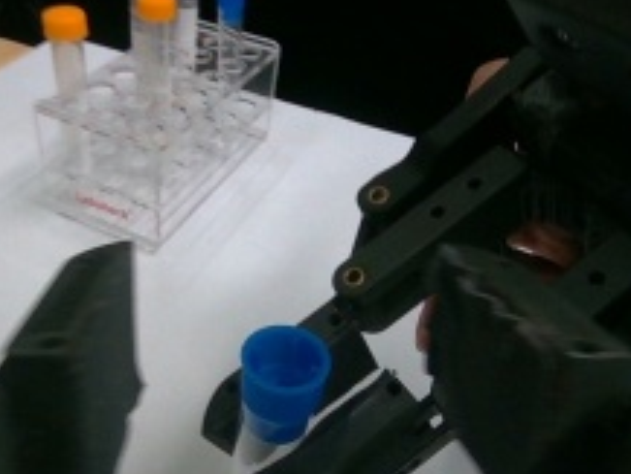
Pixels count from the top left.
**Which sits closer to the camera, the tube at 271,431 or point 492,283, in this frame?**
Point 492,283

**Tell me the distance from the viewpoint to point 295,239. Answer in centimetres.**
39 cm

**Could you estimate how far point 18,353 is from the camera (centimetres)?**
7 cm

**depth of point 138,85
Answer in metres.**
0.38 m

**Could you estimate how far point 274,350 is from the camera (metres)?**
0.12 m

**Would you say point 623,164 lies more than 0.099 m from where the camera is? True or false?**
True

